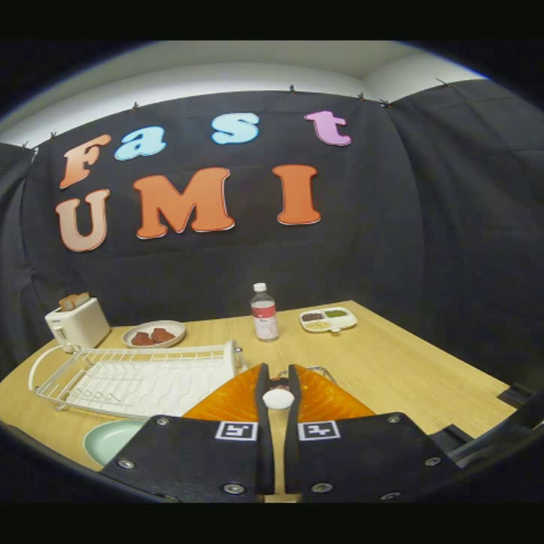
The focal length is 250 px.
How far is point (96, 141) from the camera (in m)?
0.652
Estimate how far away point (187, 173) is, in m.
0.743
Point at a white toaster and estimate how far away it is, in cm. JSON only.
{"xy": [78, 326], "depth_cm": 51.8}
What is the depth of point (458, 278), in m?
0.703
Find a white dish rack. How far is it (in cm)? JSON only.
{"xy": [134, 384], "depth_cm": 42.3}
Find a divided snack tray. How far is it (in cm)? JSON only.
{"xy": [329, 323], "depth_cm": 67.5}
